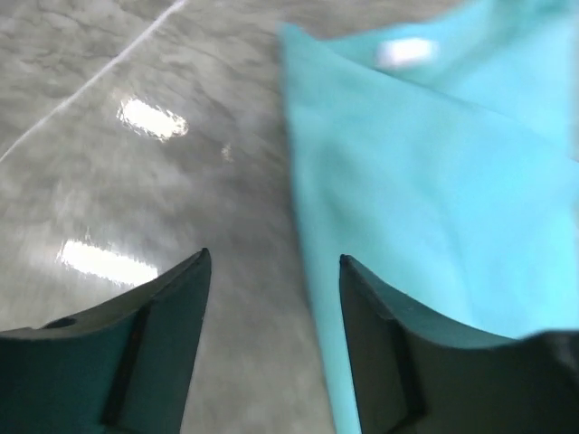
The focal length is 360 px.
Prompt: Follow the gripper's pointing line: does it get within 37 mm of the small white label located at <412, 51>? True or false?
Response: false

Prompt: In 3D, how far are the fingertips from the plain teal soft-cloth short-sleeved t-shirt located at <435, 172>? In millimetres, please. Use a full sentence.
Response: Right now, the plain teal soft-cloth short-sleeved t-shirt located at <435, 172> is 151 mm from the gripper tips.

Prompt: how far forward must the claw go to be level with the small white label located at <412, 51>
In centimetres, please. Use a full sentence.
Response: For the fingertips to be even with the small white label located at <412, 51>, the arm must advance 14.1 cm.

